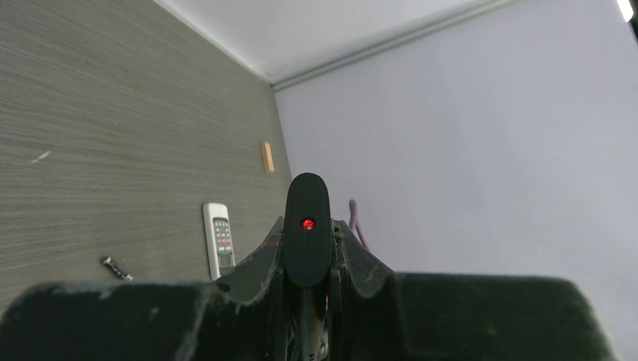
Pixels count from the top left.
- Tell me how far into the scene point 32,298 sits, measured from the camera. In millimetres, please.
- 33 mm.
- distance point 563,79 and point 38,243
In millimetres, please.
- 1056 mm.
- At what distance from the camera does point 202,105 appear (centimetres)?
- 64.8 cm.
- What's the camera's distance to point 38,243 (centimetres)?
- 32.1 cm.
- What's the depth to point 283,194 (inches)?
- 35.4 in.
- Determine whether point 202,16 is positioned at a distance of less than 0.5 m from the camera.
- No.
